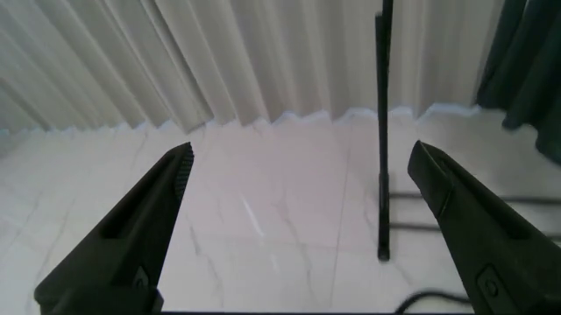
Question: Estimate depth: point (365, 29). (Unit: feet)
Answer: 4.0 feet

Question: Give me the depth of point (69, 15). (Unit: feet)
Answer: 4.9 feet

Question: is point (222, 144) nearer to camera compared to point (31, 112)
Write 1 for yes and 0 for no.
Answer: 1

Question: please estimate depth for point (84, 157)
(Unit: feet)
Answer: 6.2 feet

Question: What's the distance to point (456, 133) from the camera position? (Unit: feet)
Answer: 4.2 feet

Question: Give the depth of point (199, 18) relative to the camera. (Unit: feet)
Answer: 4.2 feet

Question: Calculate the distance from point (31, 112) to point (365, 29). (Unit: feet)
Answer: 8.1 feet

